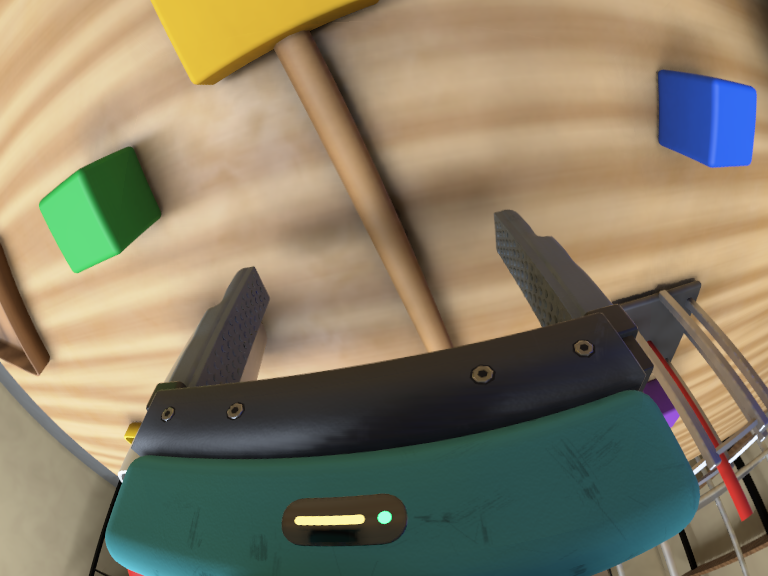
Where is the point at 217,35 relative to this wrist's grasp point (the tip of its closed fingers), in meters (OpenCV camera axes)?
(-0.063, -0.089, -0.052)

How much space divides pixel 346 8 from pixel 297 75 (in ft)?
0.12

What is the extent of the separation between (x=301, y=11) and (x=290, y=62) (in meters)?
0.03

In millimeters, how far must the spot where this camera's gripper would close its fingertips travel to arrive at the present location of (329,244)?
50

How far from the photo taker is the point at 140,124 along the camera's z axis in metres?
0.14

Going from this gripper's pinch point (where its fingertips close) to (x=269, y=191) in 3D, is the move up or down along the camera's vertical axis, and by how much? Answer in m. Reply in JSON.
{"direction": "up", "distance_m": 0.038}

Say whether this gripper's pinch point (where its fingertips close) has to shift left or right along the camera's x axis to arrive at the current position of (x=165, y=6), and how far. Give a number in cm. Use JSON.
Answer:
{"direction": "left", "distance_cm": 8.8}

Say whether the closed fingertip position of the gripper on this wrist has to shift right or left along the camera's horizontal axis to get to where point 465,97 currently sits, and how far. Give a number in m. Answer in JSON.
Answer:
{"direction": "right", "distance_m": 0.045}

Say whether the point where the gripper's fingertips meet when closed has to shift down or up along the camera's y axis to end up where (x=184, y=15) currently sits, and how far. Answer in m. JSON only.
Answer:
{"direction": "up", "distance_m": 0.099}

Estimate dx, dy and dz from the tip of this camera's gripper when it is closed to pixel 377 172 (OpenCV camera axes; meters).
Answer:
(0.001, -0.043, 0.009)

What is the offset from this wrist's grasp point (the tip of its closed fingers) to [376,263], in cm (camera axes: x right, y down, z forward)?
(0.0, 0.0, 4.9)

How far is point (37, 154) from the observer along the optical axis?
13.7 cm

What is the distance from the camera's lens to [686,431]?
1.355ft

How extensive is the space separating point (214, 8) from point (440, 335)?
21.5cm

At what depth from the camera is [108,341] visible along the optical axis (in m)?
0.24

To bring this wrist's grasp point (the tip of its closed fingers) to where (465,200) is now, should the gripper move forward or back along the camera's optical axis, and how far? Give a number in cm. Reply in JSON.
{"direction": "forward", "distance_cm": 2.7}

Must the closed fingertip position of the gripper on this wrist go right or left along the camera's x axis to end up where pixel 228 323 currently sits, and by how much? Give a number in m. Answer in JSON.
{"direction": "left", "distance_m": 0.055}

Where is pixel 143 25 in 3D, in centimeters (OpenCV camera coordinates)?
(-12.9, -14.0, 11.0)

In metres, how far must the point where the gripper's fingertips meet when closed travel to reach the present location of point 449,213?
0.06

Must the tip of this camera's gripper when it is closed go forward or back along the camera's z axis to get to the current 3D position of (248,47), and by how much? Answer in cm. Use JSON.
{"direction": "back", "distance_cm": 4.6}
